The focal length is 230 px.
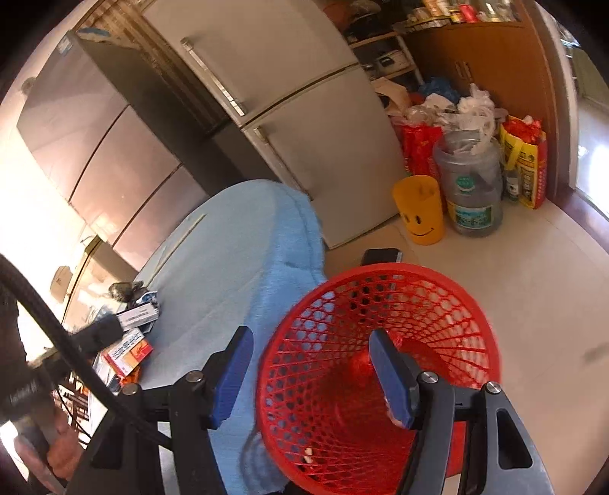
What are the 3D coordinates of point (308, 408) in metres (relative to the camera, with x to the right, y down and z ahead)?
(0.001, 0.171, 0.246)

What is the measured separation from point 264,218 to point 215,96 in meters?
0.615

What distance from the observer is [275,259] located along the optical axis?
0.277 m

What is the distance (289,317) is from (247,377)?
0.081m

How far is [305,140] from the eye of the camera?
74.6cm

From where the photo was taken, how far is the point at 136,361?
277 mm

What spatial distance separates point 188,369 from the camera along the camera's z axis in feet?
0.765

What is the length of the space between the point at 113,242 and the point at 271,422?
3.552 feet

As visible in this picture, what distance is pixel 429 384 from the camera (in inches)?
2.67

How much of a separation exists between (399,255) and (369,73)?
107.8cm

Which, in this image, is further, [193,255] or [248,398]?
[193,255]

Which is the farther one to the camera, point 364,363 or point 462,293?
point 364,363

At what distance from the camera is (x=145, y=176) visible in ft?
2.210

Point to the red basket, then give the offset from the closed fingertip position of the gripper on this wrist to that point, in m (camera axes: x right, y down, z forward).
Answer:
(449,282), offset (0.132, -0.022, 0.062)

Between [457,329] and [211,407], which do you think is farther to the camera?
[457,329]

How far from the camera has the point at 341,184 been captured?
892mm

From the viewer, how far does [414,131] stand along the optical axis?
28.44 inches

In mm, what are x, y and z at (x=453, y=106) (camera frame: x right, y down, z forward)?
(613, -683, 670)
